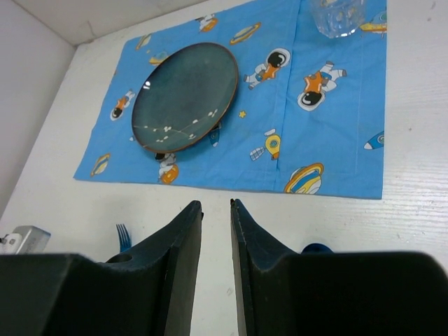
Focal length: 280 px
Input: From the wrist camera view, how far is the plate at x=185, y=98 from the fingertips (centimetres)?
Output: 36.9 centimetres
